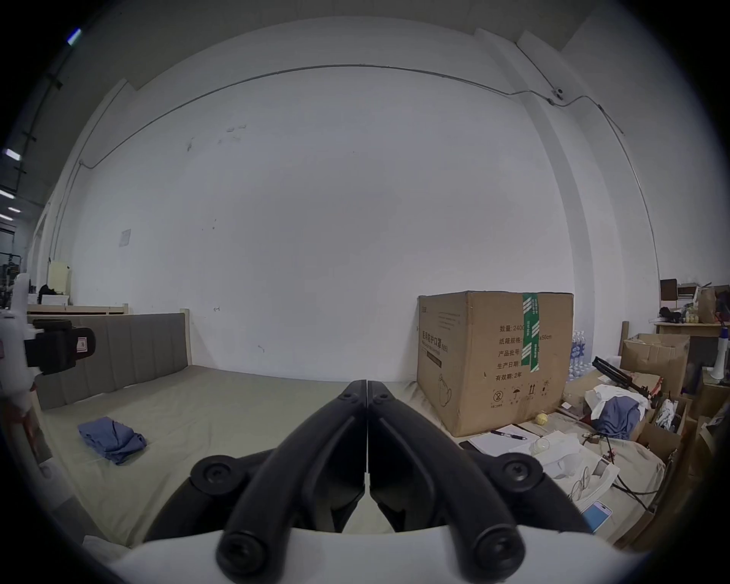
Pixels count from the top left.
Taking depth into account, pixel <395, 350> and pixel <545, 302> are 0.82 meters apart.
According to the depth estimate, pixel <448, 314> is 0.77 meters from the camera.
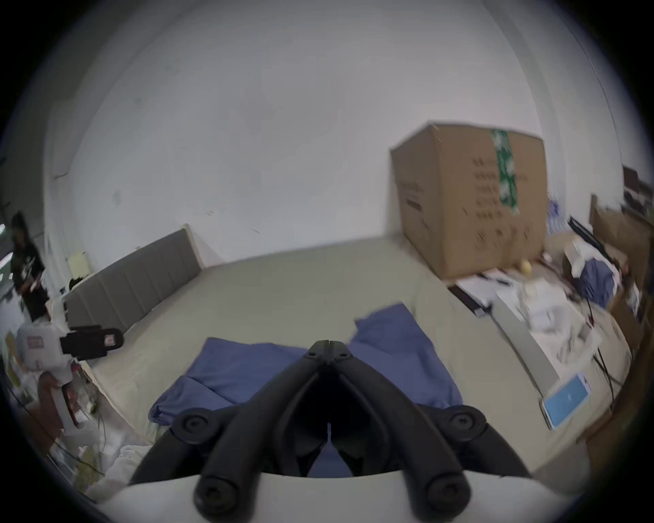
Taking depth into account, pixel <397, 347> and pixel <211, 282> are 1.06 meters apart.
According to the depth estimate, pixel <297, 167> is 1.04 meters from the camera.
